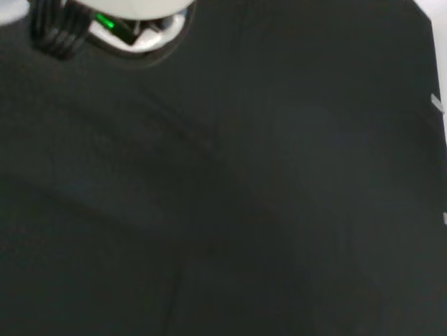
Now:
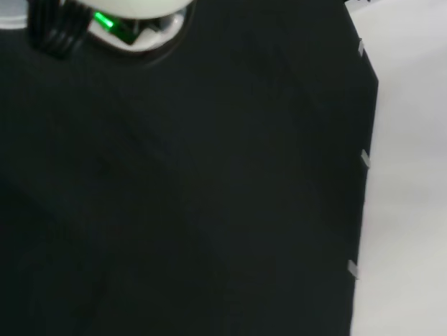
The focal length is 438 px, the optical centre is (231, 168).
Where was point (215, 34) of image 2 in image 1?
[238, 12]
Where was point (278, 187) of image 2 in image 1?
[344, 152]
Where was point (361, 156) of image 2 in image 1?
[431, 102]
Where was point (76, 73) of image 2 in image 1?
[105, 82]
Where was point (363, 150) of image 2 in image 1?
[432, 95]
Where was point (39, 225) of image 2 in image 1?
[103, 235]
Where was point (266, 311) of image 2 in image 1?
[362, 283]
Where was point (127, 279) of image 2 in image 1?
[204, 273]
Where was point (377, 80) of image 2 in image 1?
[429, 19]
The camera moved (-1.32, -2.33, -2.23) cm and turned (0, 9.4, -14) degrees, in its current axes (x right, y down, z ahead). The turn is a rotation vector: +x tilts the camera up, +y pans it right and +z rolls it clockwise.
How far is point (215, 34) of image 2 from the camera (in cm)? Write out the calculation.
In image 1: (238, 12)
Lens distortion: small
With the camera's turn undone = (238, 12) rotated by (0, -9.4, 14) degrees = (204, 9)
Disparity in y = 9 - 34 = -25 px
Pixels from centre = 9 - 168 = -159 px
Depth = (focal length · move down - pixels from centre · move ahead) / disparity = (438 · (-2.33) - (-159) · (-2.23)) / (-25) = (-1020.54 - 354.57) / (-25) = -1375.11 / (-25) = 55.0 cm
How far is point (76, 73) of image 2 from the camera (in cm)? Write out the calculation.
In image 1: (105, 82)
Lens distortion: small
With the camera's turn undone = (105, 82) rotated by (0, -9.4, 14) degrees = (50, 38)
Disparity in y = 38 - 73 = -35 px
Pixels from centre = 38 - 168 = -130 px
Depth = (focal length · move down - pixels from centre · move ahead) / disparity = (438 · (-2.33) - (-130) · (-2.23)) / (-35) = (-1020.54 - 289.9) / (-35) = -1310.44 / (-35) = 37.4 cm
